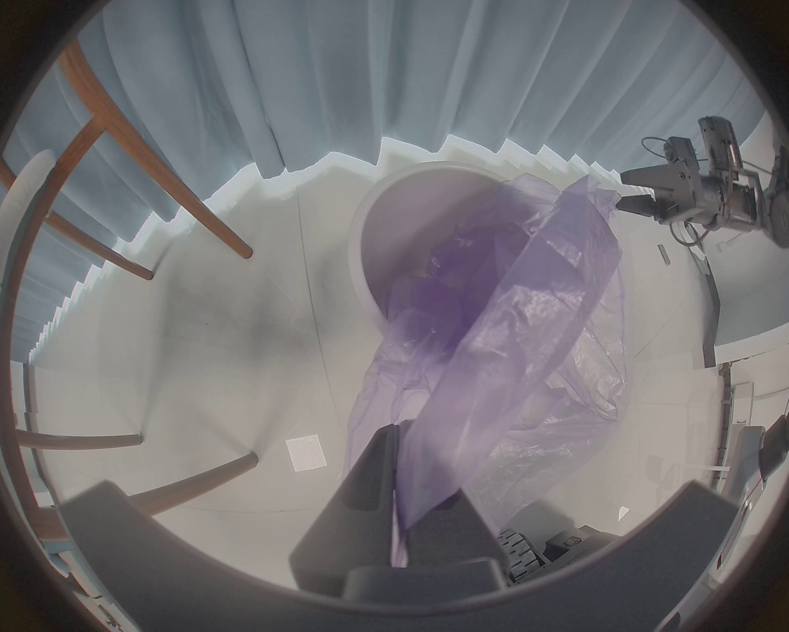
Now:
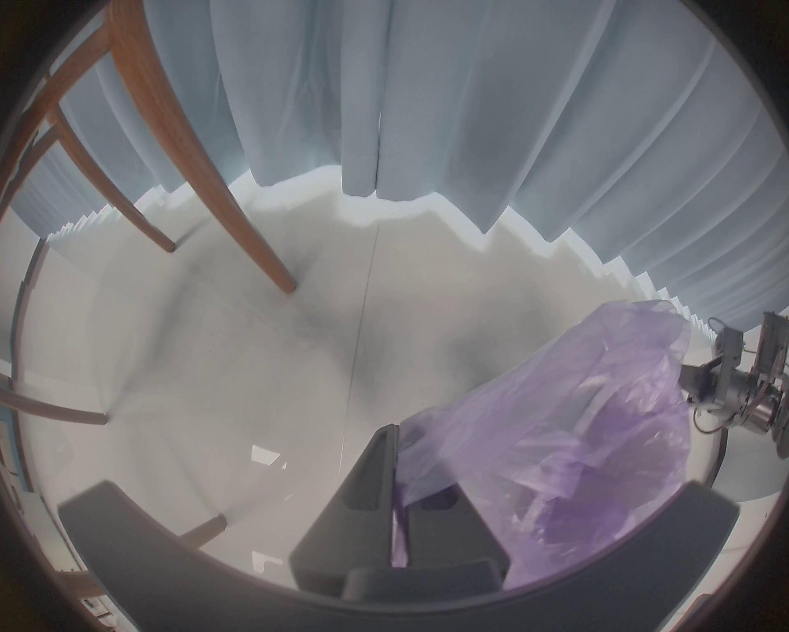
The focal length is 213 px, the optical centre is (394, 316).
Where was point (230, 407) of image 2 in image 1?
[233, 353]
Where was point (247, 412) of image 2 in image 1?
[246, 350]
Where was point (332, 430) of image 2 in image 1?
[309, 332]
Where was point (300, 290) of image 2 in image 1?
[256, 253]
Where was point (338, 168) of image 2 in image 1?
[253, 163]
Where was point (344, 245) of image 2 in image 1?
[277, 213]
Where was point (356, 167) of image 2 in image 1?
[264, 156]
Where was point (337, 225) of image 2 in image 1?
[268, 202]
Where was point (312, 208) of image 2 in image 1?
[246, 199]
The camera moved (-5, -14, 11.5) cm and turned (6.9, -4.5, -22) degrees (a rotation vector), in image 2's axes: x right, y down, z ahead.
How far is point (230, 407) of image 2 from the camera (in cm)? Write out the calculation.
Same point in image 1: (233, 353)
Lens distortion: too large to triangulate
Estimated depth ≈ 26.0 cm
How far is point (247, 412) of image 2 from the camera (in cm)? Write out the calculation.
Same point in image 1: (246, 350)
Lens distortion: too large to triangulate
Estimated depth ≈ 26.2 cm
